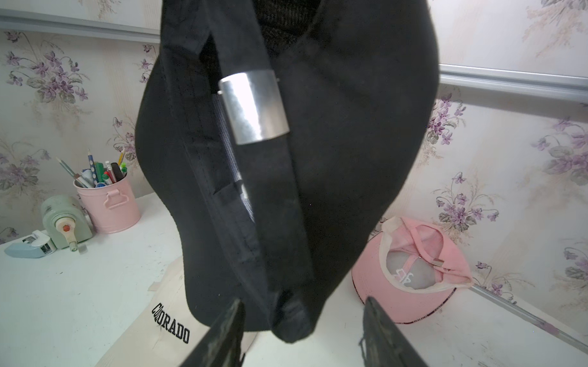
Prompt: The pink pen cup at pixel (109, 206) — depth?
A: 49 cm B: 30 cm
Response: A

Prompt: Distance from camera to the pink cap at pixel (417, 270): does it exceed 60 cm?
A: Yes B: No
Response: B

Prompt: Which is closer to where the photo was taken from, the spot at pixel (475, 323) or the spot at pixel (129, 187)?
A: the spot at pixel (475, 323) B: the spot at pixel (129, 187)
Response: A

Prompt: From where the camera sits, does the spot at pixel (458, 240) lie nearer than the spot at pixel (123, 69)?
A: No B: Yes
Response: B

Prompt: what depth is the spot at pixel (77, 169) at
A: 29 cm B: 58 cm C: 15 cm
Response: B

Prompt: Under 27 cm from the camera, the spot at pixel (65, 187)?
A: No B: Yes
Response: A

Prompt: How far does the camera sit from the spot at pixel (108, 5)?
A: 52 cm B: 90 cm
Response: A

